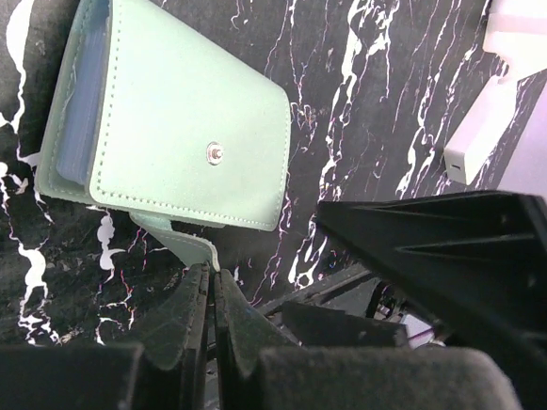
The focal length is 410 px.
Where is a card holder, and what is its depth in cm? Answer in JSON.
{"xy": [167, 135], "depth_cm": 14.1}
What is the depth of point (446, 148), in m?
0.423
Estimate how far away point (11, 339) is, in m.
0.177
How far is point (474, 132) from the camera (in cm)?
41.5
